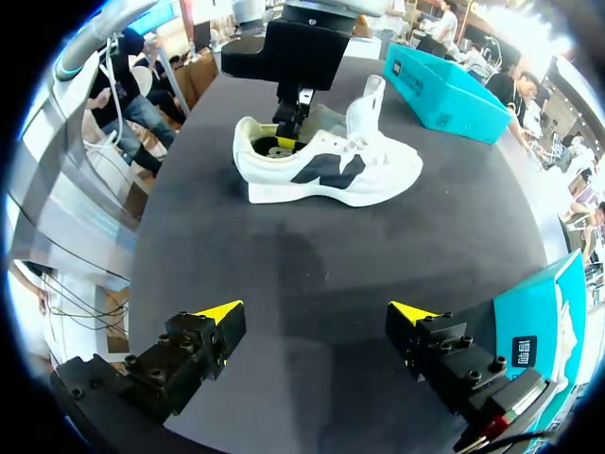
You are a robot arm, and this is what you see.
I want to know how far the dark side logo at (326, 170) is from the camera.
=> About 241 millimetres.
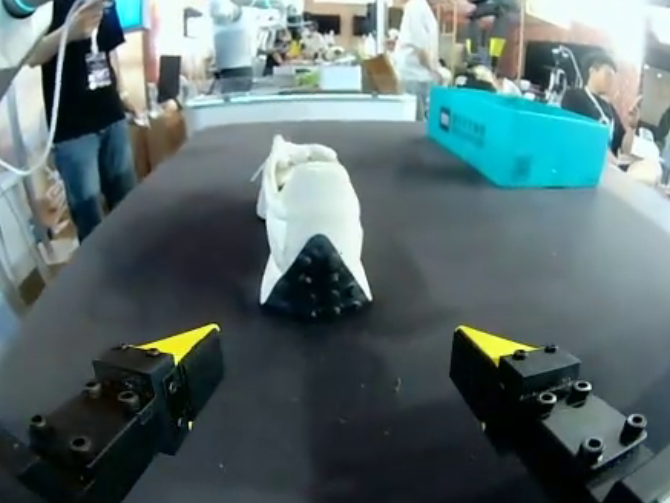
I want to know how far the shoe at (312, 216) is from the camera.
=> About 215 millimetres.
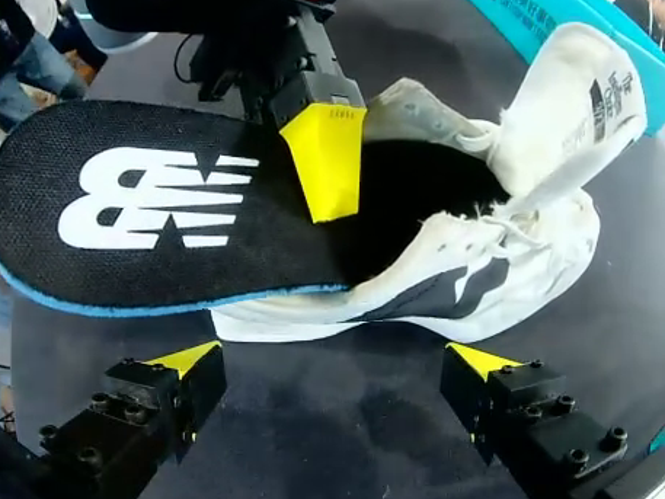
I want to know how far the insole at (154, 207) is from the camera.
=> About 65 millimetres.
